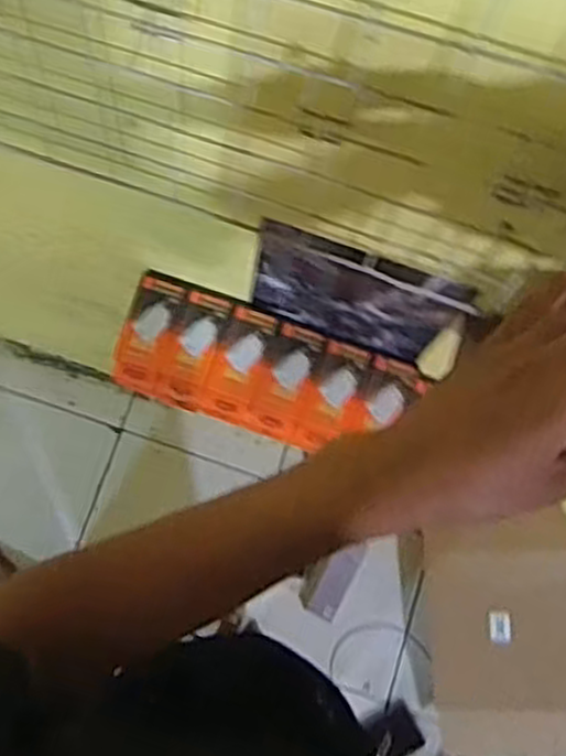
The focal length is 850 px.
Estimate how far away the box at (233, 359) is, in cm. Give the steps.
Edges: (253, 308), (221, 420)
Actual size ~ 13.3 cm
Size in pixels = sqrt((253 - 221)**2 + (420 - 308)**2) = 116 px
Depth = focal length * actual size / size in pixels = 850 * 13.3 / 116 = 97.5 cm
